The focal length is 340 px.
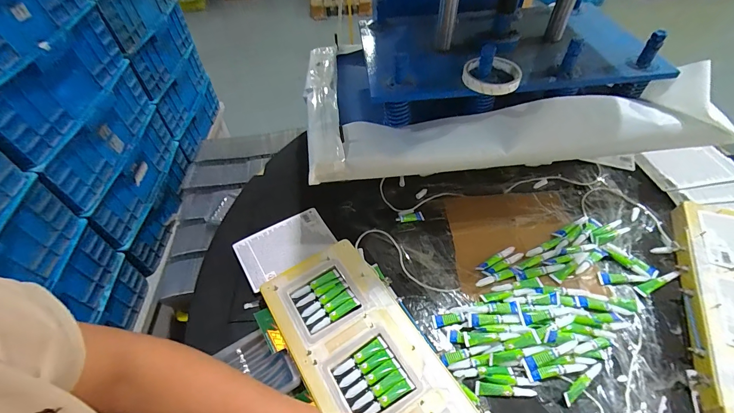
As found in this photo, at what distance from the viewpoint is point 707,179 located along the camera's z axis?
0.669 meters

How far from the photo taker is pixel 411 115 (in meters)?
0.574

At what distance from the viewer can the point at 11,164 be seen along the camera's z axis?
507 millimetres

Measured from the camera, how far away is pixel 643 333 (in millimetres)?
507

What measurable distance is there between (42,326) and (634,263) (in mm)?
761

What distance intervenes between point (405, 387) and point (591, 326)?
0.292 m

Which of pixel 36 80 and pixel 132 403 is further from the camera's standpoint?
pixel 36 80

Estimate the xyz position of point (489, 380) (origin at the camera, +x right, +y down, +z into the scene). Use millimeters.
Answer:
(172, 243, 474)

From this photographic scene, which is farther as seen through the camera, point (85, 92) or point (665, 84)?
point (85, 92)

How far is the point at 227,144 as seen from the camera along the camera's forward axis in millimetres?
1043

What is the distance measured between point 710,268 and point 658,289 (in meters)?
0.081

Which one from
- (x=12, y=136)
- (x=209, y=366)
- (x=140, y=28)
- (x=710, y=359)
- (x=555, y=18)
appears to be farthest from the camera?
(x=140, y=28)

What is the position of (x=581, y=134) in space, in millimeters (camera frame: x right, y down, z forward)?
(334, -113, 528)

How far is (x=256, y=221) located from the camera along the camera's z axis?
0.697m

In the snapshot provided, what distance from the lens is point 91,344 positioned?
0.302 m

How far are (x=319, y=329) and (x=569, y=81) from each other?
0.552 metres

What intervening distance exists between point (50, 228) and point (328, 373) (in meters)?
0.518

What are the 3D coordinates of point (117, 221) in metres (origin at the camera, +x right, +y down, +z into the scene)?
(-0.527, 0.032, 0.717)

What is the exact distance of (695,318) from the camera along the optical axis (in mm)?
502

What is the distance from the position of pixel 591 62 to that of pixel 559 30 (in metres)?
0.095

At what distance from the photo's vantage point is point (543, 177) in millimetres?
707

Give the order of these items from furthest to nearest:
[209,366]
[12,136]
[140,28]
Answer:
[140,28] > [12,136] > [209,366]

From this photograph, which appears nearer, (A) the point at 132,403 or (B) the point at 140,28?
(A) the point at 132,403
